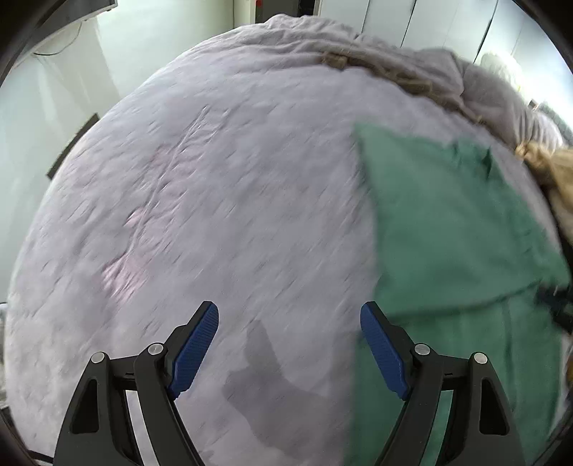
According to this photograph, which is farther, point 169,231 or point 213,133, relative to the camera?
point 213,133

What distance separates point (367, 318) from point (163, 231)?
0.517 ft

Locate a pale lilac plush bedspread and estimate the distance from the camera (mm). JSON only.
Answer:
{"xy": [222, 201], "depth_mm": 175}

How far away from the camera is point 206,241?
159 millimetres

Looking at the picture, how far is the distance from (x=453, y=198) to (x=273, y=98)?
0.261 m

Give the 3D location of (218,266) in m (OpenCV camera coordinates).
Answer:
(-0.048, 0.017, 0.151)

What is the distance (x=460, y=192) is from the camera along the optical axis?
0.675 feet

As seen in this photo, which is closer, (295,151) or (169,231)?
(169,231)

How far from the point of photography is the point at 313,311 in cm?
14.3

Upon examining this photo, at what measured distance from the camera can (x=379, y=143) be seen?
0.676 feet

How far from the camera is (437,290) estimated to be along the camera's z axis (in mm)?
146

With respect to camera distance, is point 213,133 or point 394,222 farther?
point 213,133

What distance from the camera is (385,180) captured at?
7.33 inches

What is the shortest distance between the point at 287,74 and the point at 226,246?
344 mm

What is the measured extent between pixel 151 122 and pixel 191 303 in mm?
235

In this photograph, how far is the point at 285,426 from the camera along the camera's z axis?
0.108 meters

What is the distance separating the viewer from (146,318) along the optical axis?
0.427 ft

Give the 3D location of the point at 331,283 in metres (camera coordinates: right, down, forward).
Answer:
(0.032, 0.028, 0.152)
